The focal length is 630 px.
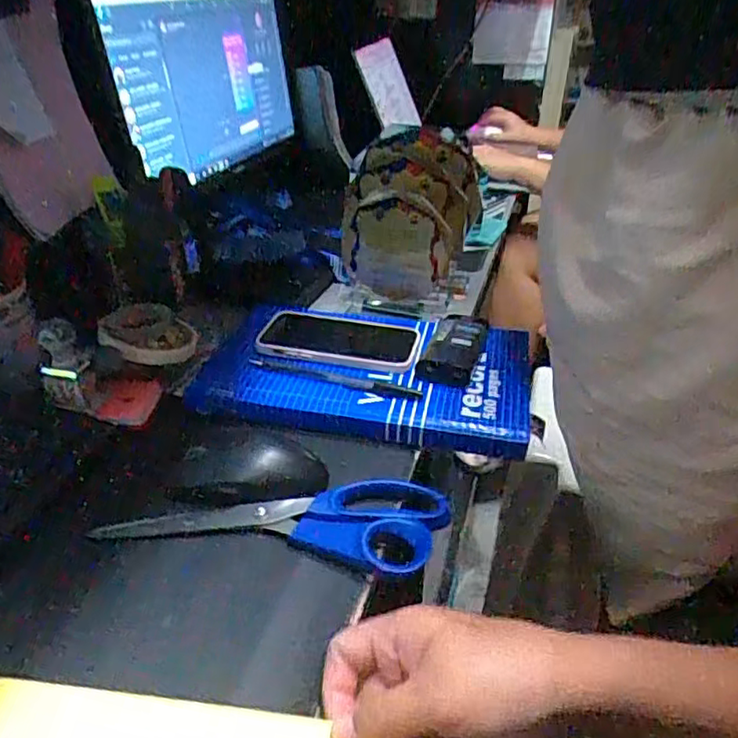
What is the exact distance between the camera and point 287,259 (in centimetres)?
76.7

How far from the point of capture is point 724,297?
0.337 metres

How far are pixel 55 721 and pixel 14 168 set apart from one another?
445 mm

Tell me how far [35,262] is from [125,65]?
1.013 ft

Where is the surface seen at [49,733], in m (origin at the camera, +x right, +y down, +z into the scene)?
(-0.153, 0.175, 0.301)

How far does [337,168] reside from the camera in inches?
45.94

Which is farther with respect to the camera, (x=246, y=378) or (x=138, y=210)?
(x=138, y=210)

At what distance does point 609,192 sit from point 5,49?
0.493 m

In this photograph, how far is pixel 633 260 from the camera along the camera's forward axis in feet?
1.213

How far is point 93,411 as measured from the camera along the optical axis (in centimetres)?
52.0

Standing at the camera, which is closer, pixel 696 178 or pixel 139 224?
pixel 696 178

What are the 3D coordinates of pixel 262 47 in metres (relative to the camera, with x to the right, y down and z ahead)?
(-0.175, -0.531, 1.037)

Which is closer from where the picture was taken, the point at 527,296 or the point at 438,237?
the point at 438,237

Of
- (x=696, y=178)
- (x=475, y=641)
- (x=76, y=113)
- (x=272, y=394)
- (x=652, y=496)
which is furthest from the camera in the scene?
(x=76, y=113)

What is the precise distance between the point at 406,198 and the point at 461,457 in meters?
0.281

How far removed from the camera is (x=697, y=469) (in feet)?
1.232

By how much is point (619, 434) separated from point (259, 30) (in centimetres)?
93.1

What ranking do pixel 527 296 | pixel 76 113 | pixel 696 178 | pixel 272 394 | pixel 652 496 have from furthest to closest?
1. pixel 527 296
2. pixel 76 113
3. pixel 272 394
4. pixel 652 496
5. pixel 696 178

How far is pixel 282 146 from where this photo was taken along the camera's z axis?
3.653ft

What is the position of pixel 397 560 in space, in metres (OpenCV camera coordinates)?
(0.018, 0.121, 0.398)

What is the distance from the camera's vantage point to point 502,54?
164.6cm

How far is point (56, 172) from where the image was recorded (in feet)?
1.891

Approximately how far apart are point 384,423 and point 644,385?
0.199m
